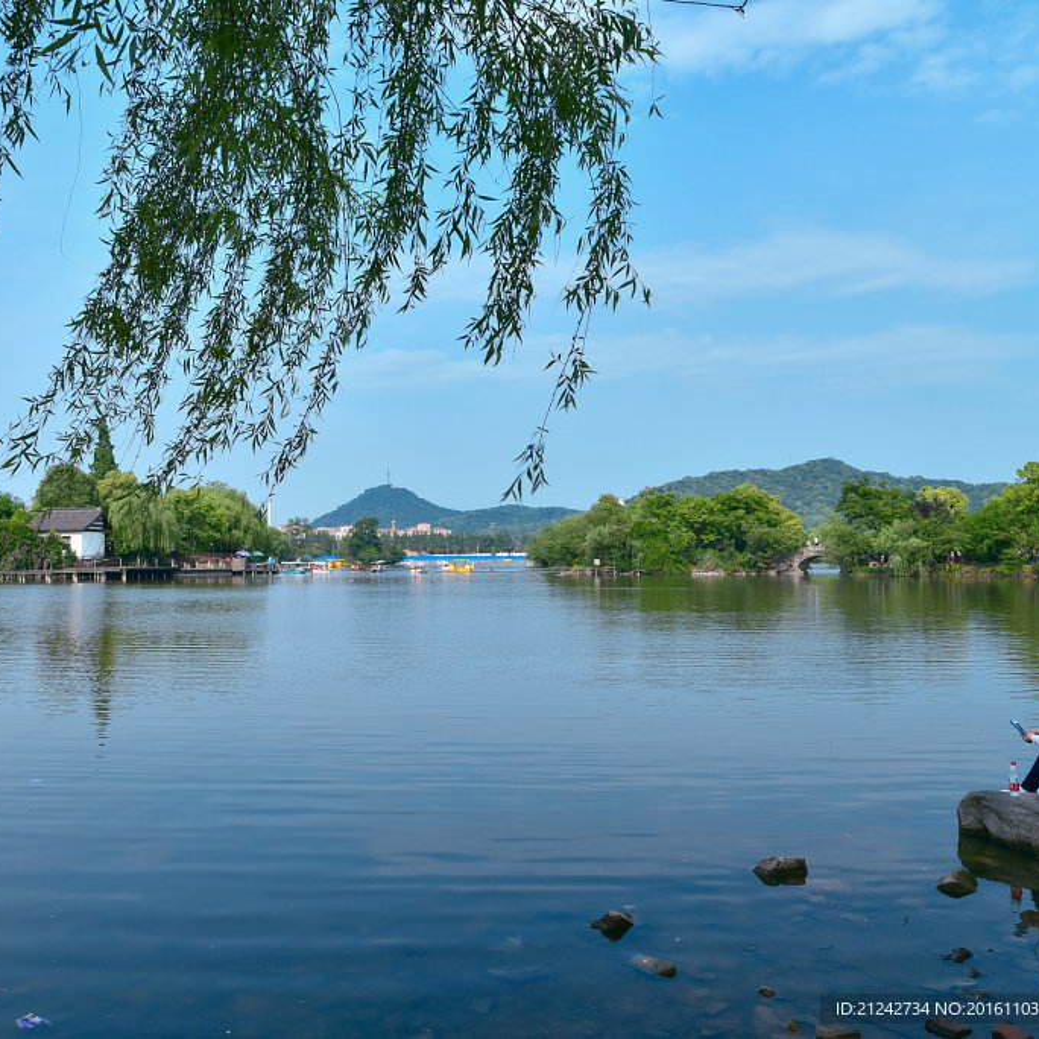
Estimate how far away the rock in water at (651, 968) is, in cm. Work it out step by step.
Endpoints: (631, 960), (677, 972)
Real span ≈ 35.9 cm
Span in the image = √((677 - 631)² + (972 - 960)²) = 48 px
Focal length ≈ 980 px
Distance = focal length × real span / span in the image = 980 × 35.9 / 48 = 733.0 cm
